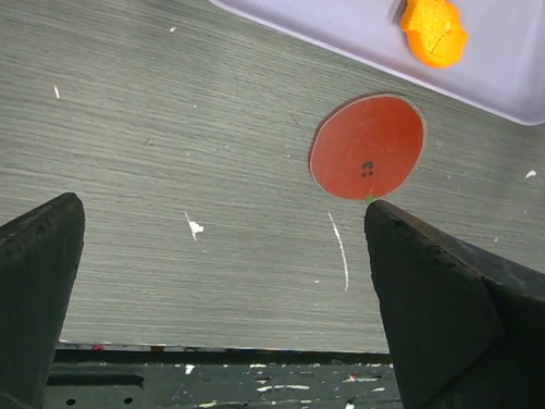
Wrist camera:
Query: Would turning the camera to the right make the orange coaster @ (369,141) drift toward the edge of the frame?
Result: no
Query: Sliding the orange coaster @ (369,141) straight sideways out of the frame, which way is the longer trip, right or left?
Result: left
